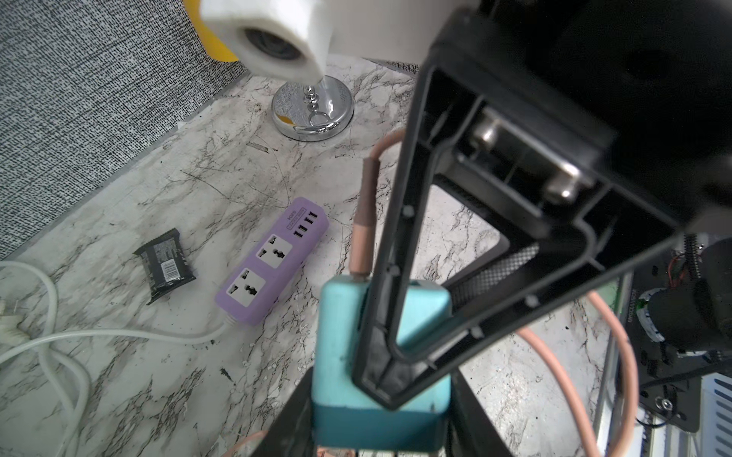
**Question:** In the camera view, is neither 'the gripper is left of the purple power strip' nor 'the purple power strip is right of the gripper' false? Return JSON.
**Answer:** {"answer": "no"}

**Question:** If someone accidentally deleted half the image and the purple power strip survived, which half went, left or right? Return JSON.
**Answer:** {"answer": "right"}

